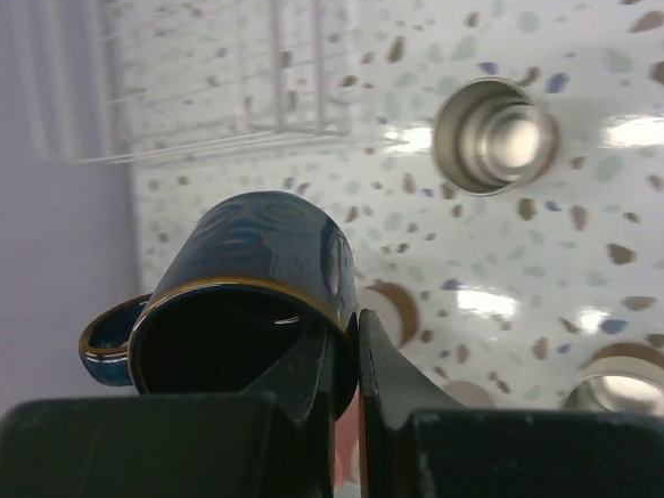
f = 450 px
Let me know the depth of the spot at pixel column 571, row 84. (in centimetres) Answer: Approx. 33.3 centimetres.
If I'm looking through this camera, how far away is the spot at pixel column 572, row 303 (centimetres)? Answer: Approx. 35.2 centimetres.
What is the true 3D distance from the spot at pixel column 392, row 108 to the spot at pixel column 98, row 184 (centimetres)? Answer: Approx. 53.7 centimetres.
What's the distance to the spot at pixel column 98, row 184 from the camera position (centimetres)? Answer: Approx. 74.2 centimetres.
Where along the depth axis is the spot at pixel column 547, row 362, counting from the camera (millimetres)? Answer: Approx. 370 millimetres.
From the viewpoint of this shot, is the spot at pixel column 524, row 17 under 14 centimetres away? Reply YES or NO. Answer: NO.
